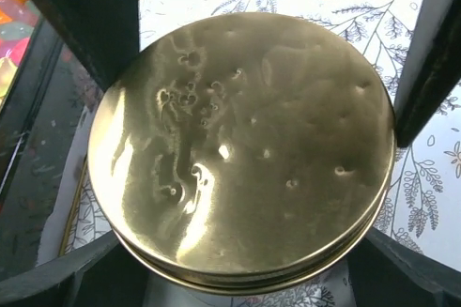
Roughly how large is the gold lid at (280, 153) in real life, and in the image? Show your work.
Physical span ≈ 7.8 cm
Endpoints: (88, 153), (393, 153)
Span in the image = 393 - 88 = 305 px
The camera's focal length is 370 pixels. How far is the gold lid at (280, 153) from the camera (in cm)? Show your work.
Depth = focal length · physical span / span in the image = 370 · 7.8 / 305 = 9.5 cm
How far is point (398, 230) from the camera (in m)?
0.153
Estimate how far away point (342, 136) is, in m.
0.092
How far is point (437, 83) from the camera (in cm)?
7.6
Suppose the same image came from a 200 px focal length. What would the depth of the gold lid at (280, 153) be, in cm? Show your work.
Depth = focal length · physical span / span in the image = 200 · 7.8 / 305 = 5.1 cm
